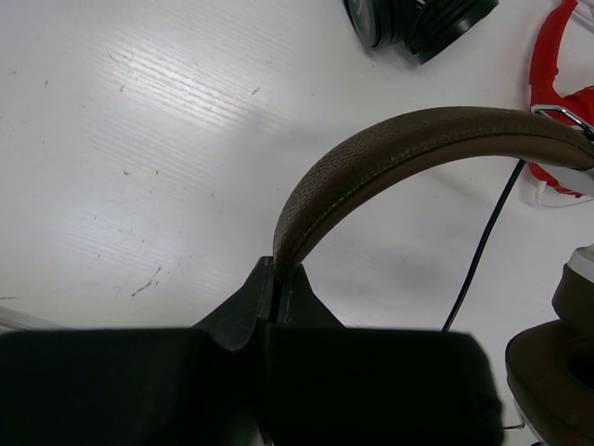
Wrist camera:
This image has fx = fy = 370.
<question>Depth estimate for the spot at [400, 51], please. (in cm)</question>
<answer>31.7</answer>
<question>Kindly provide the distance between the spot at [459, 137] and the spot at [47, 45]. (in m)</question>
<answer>0.321</answer>
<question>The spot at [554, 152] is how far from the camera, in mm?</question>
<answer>107</answer>
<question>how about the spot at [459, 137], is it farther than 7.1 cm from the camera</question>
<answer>Yes.</answer>
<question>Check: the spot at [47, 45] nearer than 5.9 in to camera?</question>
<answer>No.</answer>
